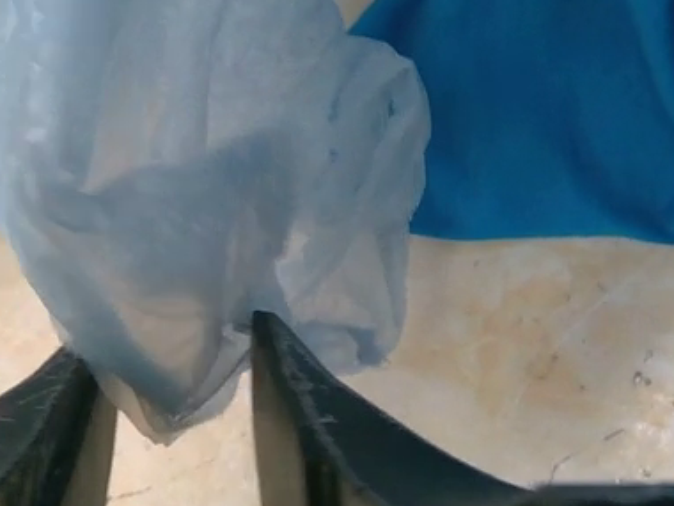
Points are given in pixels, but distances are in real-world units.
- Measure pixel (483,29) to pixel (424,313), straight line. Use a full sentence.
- Between pixel (483,29) and pixel (424,313), the distance is 8.7 cm.
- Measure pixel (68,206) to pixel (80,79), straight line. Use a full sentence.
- Between pixel (68,206) and pixel (80,79), the distance is 2.0 cm.
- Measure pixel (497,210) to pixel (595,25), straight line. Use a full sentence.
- Between pixel (497,210) and pixel (595,25), the distance is 5.7 cm.
